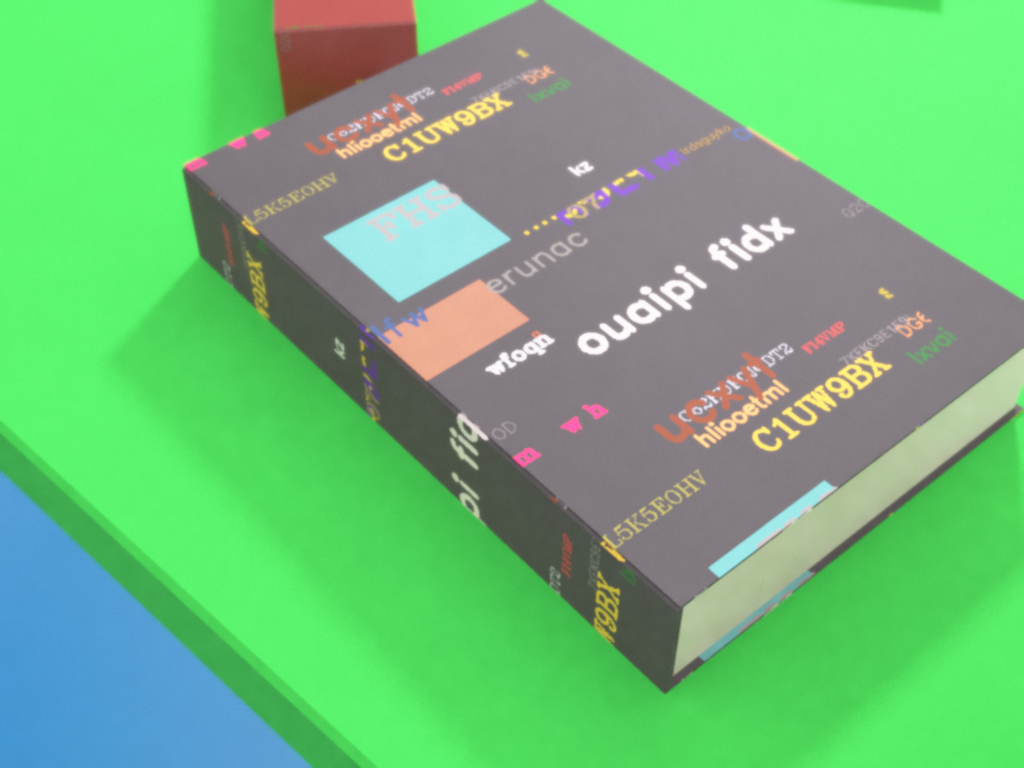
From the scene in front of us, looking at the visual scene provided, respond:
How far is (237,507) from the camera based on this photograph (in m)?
0.38

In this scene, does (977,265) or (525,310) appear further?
(977,265)

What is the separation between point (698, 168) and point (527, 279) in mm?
69

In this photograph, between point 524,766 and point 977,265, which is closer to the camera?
point 524,766

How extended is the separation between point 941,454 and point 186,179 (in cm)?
22.5

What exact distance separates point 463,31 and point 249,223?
6.43 inches

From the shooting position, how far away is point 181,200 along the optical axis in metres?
0.46

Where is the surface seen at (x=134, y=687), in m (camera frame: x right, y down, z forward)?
(-0.297, 0.239, 1.135)

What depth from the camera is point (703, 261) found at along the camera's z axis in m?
0.39

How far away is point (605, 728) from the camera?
0.33 metres

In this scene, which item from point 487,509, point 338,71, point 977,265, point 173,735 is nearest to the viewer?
point 487,509

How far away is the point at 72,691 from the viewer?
1132 mm

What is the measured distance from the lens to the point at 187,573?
0.36 m

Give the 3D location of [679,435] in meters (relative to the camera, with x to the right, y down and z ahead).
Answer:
(0.040, 0.012, 0.346)

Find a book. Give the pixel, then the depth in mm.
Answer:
[613, 322], 373 mm

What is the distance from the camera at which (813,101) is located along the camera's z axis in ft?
1.64

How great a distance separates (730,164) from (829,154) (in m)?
0.07

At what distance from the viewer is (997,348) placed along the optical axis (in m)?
0.37
